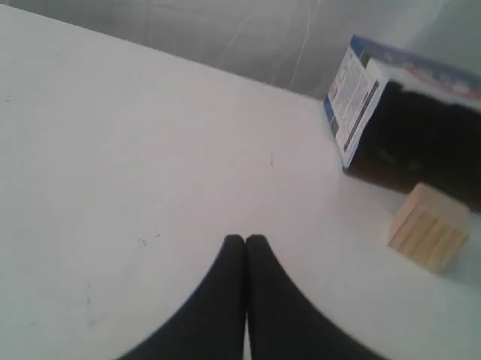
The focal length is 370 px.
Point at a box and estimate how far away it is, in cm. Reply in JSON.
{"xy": [409, 121], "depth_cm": 50.0}
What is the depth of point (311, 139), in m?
0.618
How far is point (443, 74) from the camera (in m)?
0.614
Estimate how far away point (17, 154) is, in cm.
36.6
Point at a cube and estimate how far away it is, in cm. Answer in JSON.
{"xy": [428, 227], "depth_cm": 40.7}
